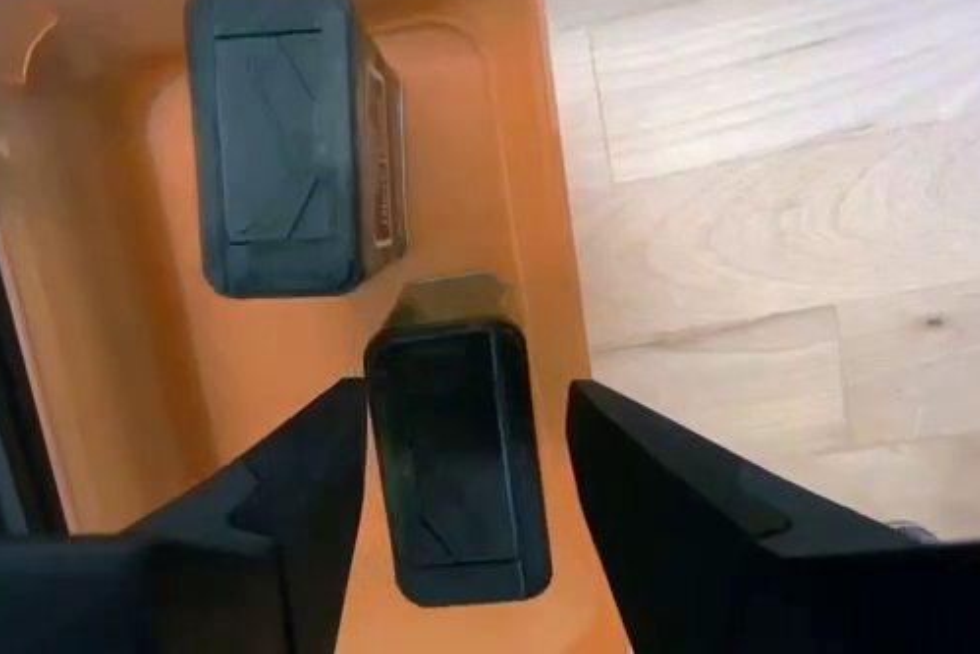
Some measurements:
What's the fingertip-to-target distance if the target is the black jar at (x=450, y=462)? Approximately 1.1 centimeters.
